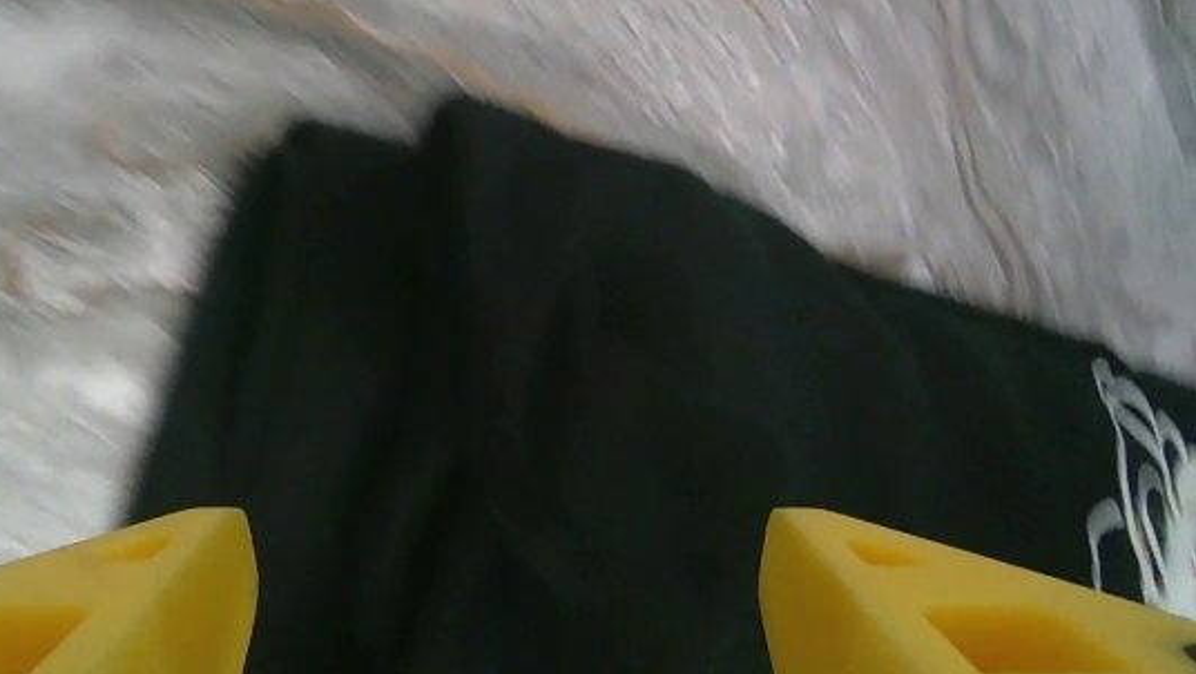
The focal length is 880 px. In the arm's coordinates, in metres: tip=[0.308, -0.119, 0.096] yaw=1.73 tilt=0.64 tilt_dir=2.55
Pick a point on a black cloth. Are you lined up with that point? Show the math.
Black cloth: at (507, 382)
Spot straight below the gripper: (316, 419)
Gap right in the image: about 0.036 m
Gap up in the image: about 0.005 m
Image right, in the arm's axes = (cos(yaw), sin(yaw)) = (cos(1.73), sin(1.73)) = (-0.159, 0.987)
Image up, in the arm's axes = (-sin(yaw), cos(yaw)) = (-0.987, -0.159)
Move = gap right * image right + gap up * image up = 0.036 * (-0.159, 0.987) + 0.005 * (-0.987, -0.159) = (-0.011, 0.035) m
Goal = tip + move = (0.308, -0.119) + (-0.011, 0.035) = (0.297, -0.084) m
Distance to move = sqrt((-0.011)^2 + 0.035^2) = 0.037 m
Lined up (within 0.02 m)? 0.037 >= 0.02, so no
